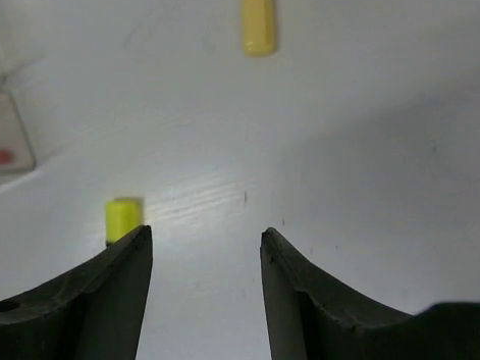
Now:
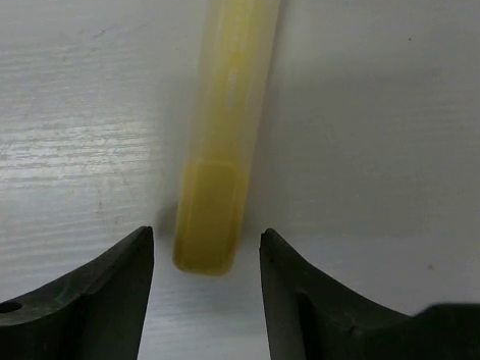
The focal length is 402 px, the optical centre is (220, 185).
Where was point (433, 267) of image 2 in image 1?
[384, 25]
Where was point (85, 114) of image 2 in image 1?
out of view
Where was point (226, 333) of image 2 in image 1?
[280, 95]
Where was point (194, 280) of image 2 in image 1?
[256, 68]
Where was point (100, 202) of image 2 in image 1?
[202, 38]
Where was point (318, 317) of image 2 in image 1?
on the gripper
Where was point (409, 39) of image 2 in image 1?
out of view
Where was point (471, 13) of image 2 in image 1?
out of view
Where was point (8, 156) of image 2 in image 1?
[157, 28]
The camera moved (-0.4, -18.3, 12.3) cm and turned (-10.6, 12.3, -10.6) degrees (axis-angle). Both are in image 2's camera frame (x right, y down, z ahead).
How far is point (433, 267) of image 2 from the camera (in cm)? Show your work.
In image 1: (384, 25)
Lens distortion: small
With the camera's turn undone = (384, 25) rotated by (10.6, -12.3, 10.6) degrees = (333, -26)
Parallax in y = -26 - 267 = -293 px
Pixels from centre = -26 - 185 = -211 px
Depth = (focal length × move down - pixels from centre × move ahead) / parallax = (402 × (-18.3) - (-211) × 12.3) / (-293) = (-7356.6 - (-2595.3)) / (-293) = -4761.3 / (-293) = 16.3 cm
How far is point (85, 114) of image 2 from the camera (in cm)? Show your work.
In image 1: out of view, so can't triangulate
Depth ≈ 14.6 cm
